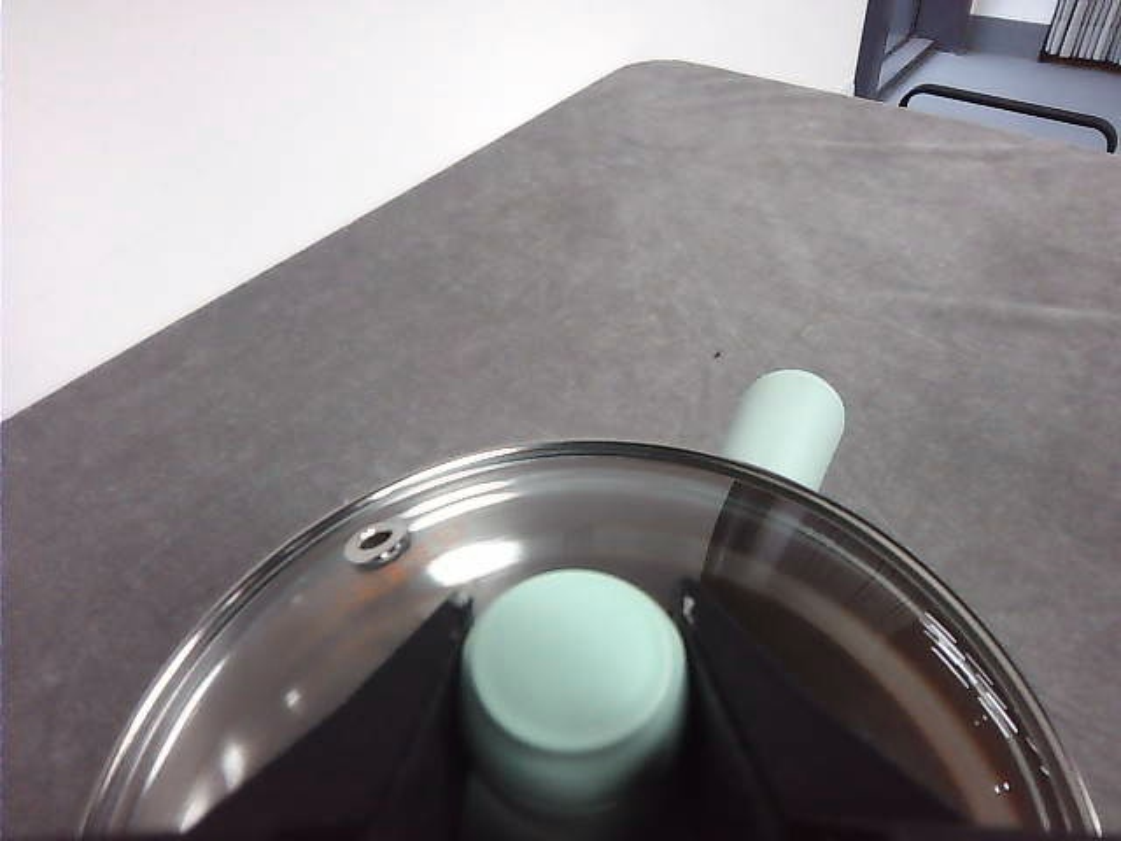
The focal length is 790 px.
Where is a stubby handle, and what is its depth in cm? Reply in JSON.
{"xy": [783, 426], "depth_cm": 22.6}
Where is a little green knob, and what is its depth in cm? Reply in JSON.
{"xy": [573, 657], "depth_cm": 10.3}
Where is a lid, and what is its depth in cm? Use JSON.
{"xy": [841, 598], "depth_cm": 17.0}
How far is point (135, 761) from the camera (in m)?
0.145
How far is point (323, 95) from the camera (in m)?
0.508
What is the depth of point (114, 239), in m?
0.441
